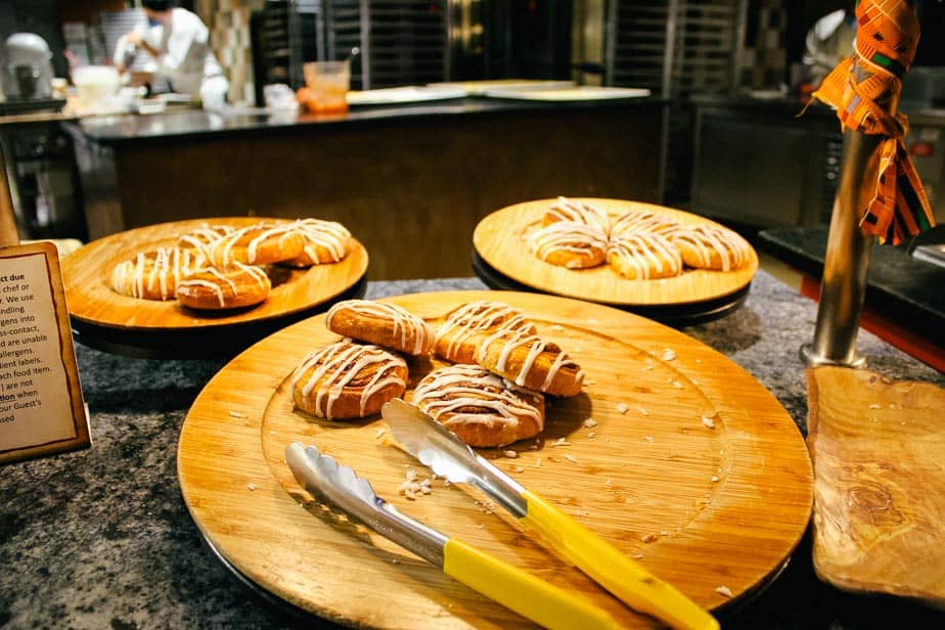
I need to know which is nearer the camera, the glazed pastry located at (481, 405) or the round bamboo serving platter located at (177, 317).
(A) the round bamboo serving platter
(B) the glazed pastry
(B) the glazed pastry
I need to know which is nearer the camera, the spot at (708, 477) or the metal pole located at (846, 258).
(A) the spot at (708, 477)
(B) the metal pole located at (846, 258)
(A) the spot at (708, 477)
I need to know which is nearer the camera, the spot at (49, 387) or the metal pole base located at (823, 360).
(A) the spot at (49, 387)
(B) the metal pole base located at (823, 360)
(A) the spot at (49, 387)
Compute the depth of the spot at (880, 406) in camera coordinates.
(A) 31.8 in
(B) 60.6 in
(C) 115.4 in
(A) 31.8 in
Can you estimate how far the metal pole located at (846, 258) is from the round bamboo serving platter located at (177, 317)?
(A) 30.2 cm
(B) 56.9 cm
(B) 56.9 cm
